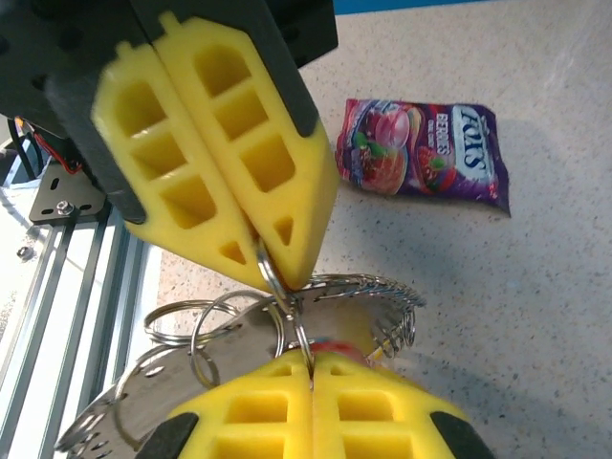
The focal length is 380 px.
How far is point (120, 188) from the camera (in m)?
0.085
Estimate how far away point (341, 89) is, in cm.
44.7
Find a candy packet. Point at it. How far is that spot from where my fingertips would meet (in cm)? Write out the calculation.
Where the fingertips would meet: at (313, 372), depth: about 9.3 cm
Candy packet: at (398, 147), depth: about 34.4 cm
Ahead = object depth - fingertip depth = 34.4 - 9.3 = 25.1 cm
Right of the fingertips: about 8.2 cm
Down from the fingertips: about -11.3 cm
Distance = sqrt(ahead^2 + right^2 + down^2) = sqrt(25.1^2 + 8.2^2 + (-11.3)^2) = 28.7 cm
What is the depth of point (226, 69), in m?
0.085
